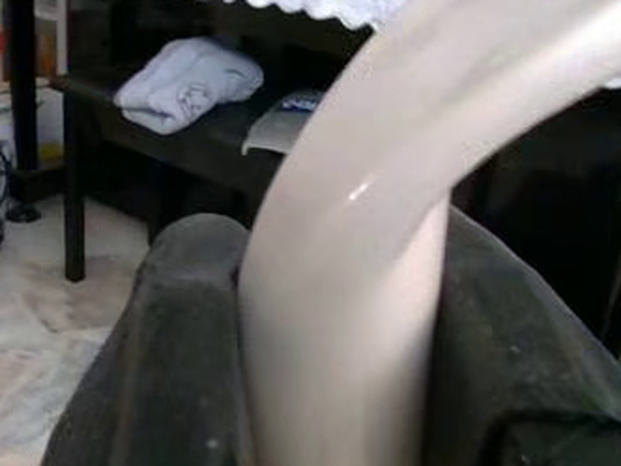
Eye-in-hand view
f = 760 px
1. Work out how far the spot at pixel (397, 305) is from the camera's viewpoint.
1: 2.7 inches 2: 1.7 inches 3: 1.0 inches 4: 4.3 inches
1
2. Work out how far the spot at pixel (330, 103) is from the camera's viewpoint.
1: 1.7 inches 2: 2.7 inches 3: 4.2 inches 4: 1.1 inches
2
3. Work out how far the spot at pixel (459, 319) is from the camera's viewpoint.
1: 1.1 inches 2: 1.8 inches 3: 2.9 inches
3
4. Work out how far the spot at pixel (406, 315) is from the camera's viewpoint.
1: 0.8 inches 2: 2.7 inches 3: 1.5 inches
2
